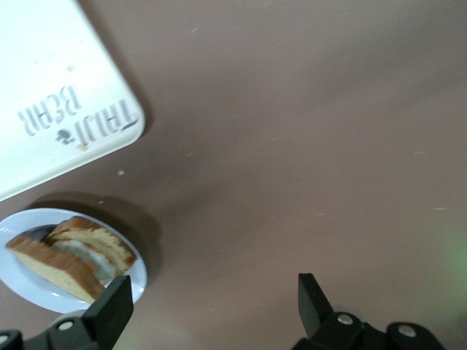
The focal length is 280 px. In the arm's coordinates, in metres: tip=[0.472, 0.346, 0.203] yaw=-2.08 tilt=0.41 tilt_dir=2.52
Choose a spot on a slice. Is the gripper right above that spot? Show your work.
Slice: pixel (63, 270)
Going straight down, the gripper lands at: (232, 141)
Offset right in the image ≈ -0.189 m
Offset up in the image ≈ -0.118 m
Image right, in the arm's axes = (cos(yaw), sin(yaw)) = (cos(-2.08), sin(-2.08)) = (-0.487, -0.873)
Image up, in the arm's axes = (-sin(yaw), cos(yaw)) = (0.873, -0.487)
Move = offset right * image right + offset up * image up = -0.189 * (-0.487, -0.873) + (-0.118) * (0.873, -0.487) = (-0.011, 0.222) m
Goal = tip + move = (0.472, 0.346) + (-0.011, 0.222) = (0.461, 0.568) m
Length of the move = sqrt((-0.011)^2 + 0.222^2) = 0.222 m
Lined up (within 0.02 m)? 0.222 >= 0.02, so no
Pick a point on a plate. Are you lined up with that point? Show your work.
Plate: pixel (23, 281)
Going straight down, the gripper lands at: (232, 141)
Offset right in the image ≈ -0.309 m
Offset up in the image ≈ -0.207 m
Image right, in the arm's axes = (cos(yaw), sin(yaw)) = (cos(-2.08), sin(-2.08)) = (-0.487, -0.873)
Image up, in the arm's axes = (-sin(yaw), cos(yaw)) = (0.873, -0.487)
Move = offset right * image right + offset up * image up = -0.309 * (-0.487, -0.873) + (-0.207) * (0.873, -0.487) = (-0.030, 0.371) m
Goal = tip + move = (0.472, 0.346) + (-0.030, 0.371) = (0.442, 0.717) m
Length of the move = sqrt((-0.030)^2 + 0.371^2) = 0.372 m
Lined up (within 0.02 m)? 0.372 >= 0.02, so no
